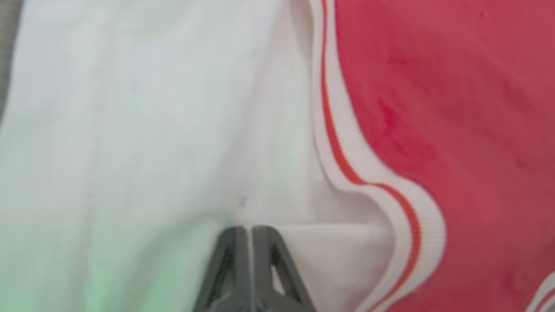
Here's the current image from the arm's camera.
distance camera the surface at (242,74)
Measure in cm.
10.9 centimeters
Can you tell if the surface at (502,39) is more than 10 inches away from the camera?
no
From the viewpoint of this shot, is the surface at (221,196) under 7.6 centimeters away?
no
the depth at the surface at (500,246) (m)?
0.171 meters
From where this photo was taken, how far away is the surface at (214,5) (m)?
0.108 meters
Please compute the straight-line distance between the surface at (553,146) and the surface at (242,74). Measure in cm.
18.1 centimeters
